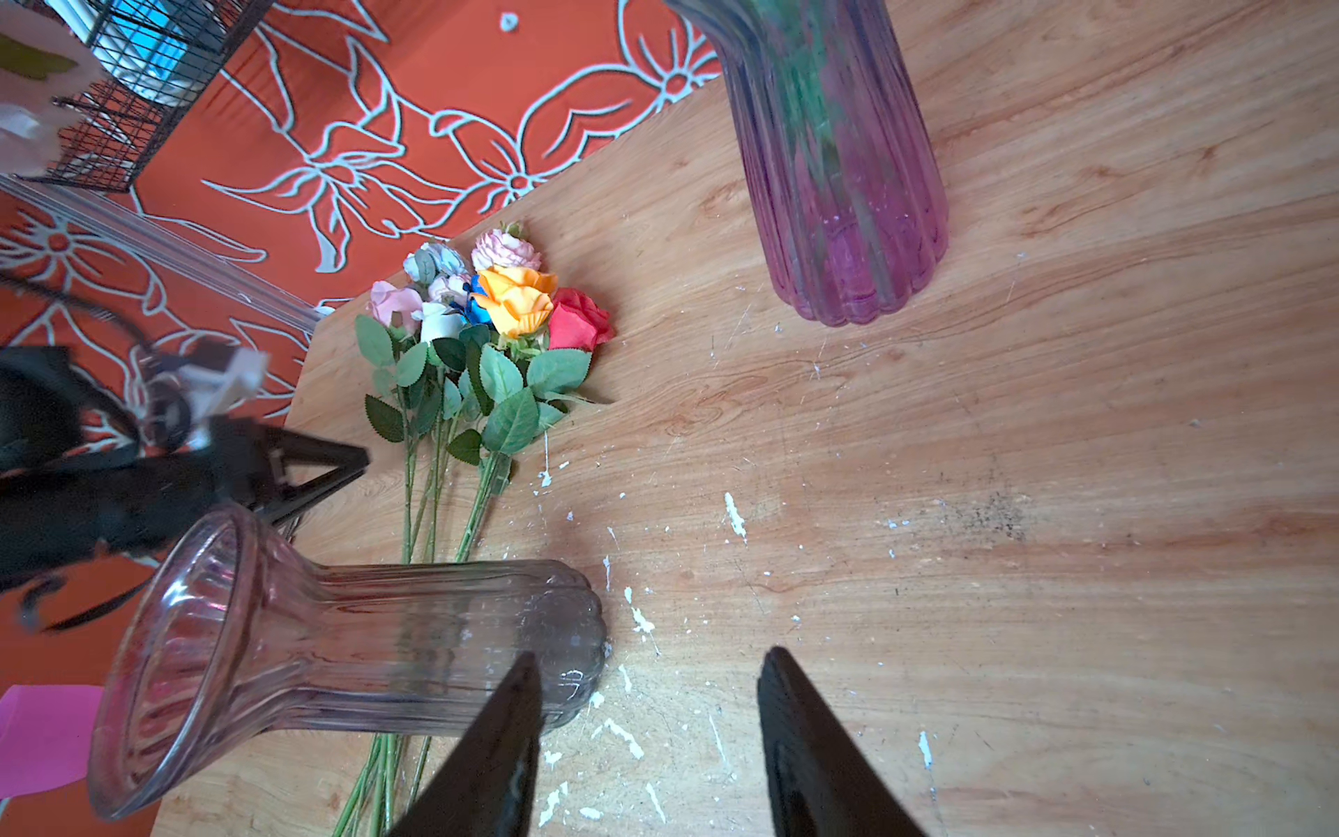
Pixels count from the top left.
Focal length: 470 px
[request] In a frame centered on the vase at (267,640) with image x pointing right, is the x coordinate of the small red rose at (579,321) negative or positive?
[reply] positive
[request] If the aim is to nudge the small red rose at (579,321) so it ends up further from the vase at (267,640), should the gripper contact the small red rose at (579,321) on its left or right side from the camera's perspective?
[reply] left
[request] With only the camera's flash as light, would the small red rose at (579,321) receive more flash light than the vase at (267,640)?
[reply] no
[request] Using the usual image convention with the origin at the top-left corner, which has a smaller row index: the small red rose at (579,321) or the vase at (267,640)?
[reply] the small red rose
